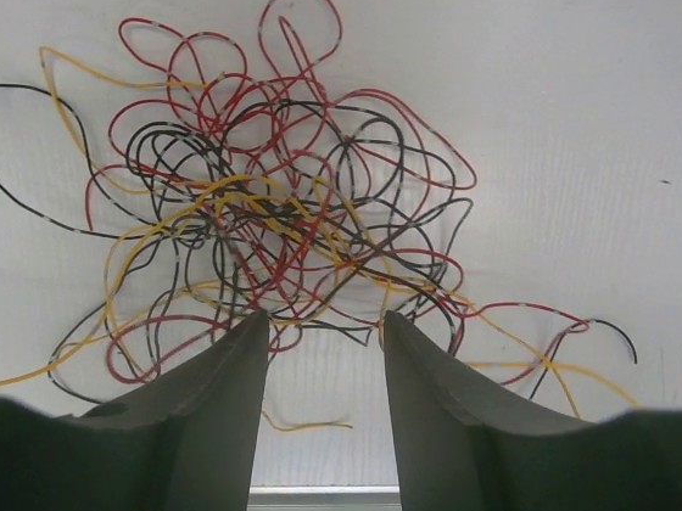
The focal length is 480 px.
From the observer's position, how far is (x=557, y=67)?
26.3 centimetres

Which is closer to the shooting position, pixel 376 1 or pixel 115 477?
pixel 115 477

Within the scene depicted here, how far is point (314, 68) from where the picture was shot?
251 millimetres

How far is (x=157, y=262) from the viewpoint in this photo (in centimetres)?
25.7

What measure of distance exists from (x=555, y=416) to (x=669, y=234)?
9.87 inches

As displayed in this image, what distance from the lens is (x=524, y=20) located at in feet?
0.848

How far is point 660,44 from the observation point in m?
0.267

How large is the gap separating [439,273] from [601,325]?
9.9cm

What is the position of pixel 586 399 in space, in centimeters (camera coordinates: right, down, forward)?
(14.5, 8.5, 28.4)

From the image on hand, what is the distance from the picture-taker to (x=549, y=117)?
0.264 m

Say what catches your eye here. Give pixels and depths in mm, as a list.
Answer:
- short yellow scrap (306, 427): 280 mm

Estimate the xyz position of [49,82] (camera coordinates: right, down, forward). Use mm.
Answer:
(-147, -88, 240)

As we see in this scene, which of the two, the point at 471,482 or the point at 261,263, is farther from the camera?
the point at 261,263

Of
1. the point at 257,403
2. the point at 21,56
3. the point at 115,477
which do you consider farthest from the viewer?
the point at 21,56

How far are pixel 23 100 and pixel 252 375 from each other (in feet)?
0.688

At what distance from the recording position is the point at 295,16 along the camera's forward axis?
247mm

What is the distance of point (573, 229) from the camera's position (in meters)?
0.268

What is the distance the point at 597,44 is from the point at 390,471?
26.9cm
